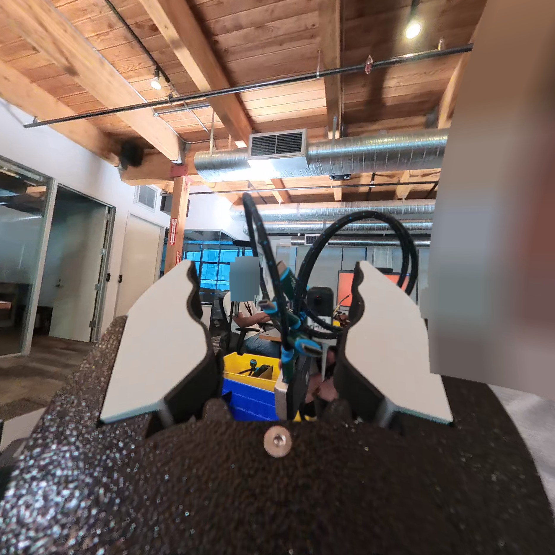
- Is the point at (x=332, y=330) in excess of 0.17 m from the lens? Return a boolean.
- True
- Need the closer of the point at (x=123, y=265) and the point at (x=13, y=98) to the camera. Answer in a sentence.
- Out of the point at (x=123, y=265) and the point at (x=13, y=98), closest to the camera is the point at (x=13, y=98).
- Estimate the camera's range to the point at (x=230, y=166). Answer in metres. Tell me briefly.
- The point at (x=230, y=166) sits 3.04 m from the camera.
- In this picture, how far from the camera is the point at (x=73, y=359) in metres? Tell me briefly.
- The point at (x=73, y=359) is at a depth of 3.09 m.
